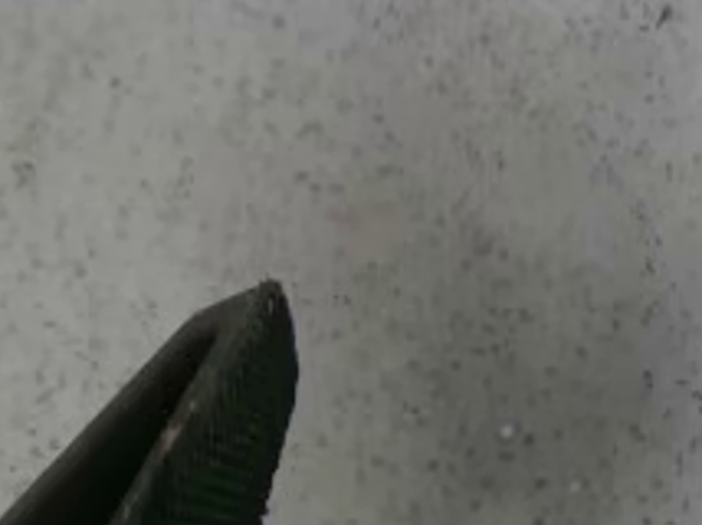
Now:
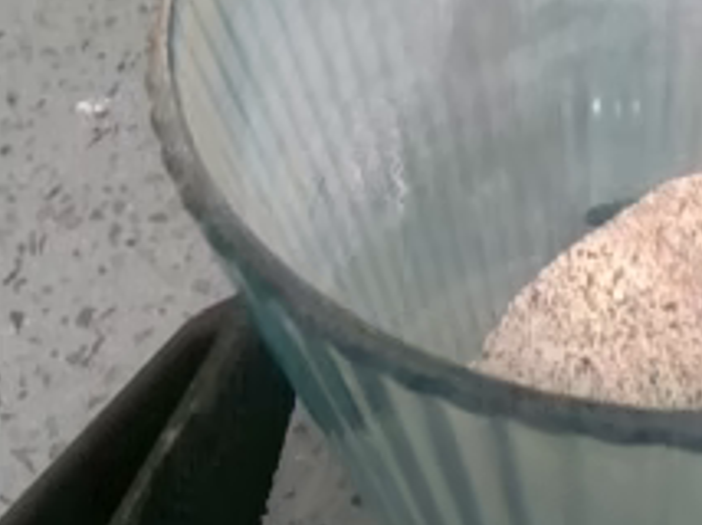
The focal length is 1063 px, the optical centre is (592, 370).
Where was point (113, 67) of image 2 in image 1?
out of view
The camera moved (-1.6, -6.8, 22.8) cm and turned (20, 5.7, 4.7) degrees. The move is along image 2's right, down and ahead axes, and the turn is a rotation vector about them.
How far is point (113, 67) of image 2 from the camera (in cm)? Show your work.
In image 1: out of view, so can't triangulate
Estimated depth ≈ 23.4 cm
